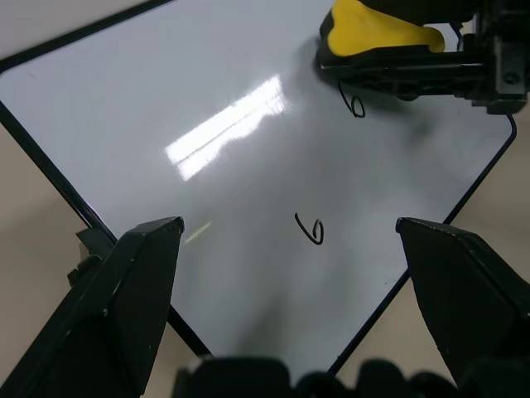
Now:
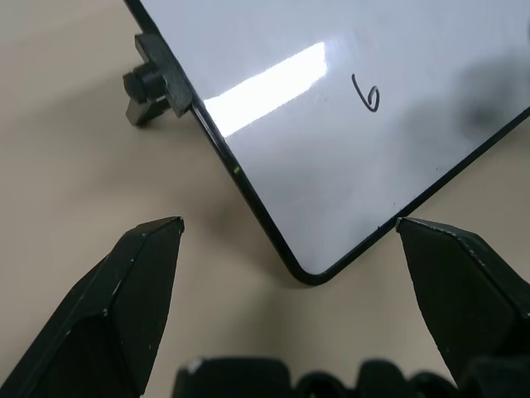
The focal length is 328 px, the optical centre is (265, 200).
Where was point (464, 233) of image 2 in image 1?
on the gripper
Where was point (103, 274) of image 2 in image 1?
on the gripper
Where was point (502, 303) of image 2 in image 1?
on the gripper
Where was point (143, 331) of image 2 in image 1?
on the gripper
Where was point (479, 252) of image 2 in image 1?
on the gripper
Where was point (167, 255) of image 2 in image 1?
on the gripper
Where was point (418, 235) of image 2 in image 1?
on the gripper
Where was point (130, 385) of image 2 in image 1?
on the gripper
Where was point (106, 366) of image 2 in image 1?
on the gripper
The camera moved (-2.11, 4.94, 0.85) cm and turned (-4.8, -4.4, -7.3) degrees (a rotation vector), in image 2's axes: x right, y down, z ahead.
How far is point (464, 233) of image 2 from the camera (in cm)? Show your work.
Match in image 1: it moves with the camera, so can't triangulate
Estimated depth ≈ 7.9 cm
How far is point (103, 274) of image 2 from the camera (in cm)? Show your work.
Match in image 1: it moves with the camera, so can't triangulate
Estimated depth ≈ 6.5 cm
